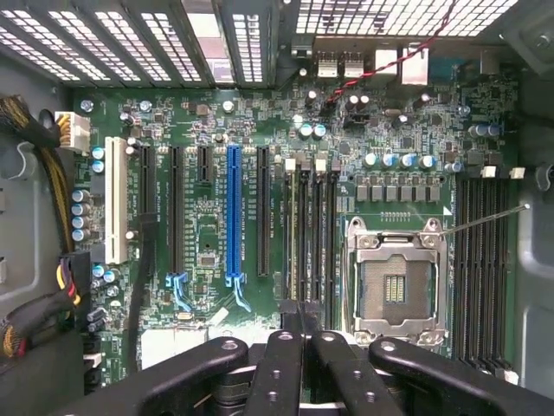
Find the difference in distance from the camera, the CPU socket near <396, 282> versus the point at <330, 342>. Use cm. Answer in JSON.
Answer: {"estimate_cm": 13.8}
For the point at <215, 367> and the point at <112, 183>, whose distance to the camera is larger? Answer in JSON.
Answer: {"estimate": "point at <112, 183>"}
What is the depth value of the motherboard near <205, 239>? Use cm. Answer in JSON.
Answer: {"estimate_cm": 24.6}
Tell me: the point at <61, 20> or the ram near <293, 234>, which is nearer the camera? Answer in JSON.
Answer: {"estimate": "point at <61, 20>"}
Is distance camera to the point at <383, 294> smaller than 53 centimeters? Answer in JSON.
Answer: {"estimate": true}
